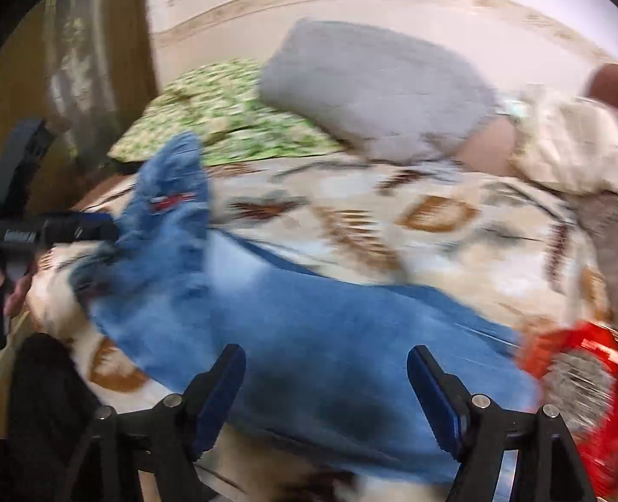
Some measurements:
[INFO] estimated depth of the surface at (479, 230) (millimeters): 349
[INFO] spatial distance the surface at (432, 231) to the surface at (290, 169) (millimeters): 315
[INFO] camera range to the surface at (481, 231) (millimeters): 347
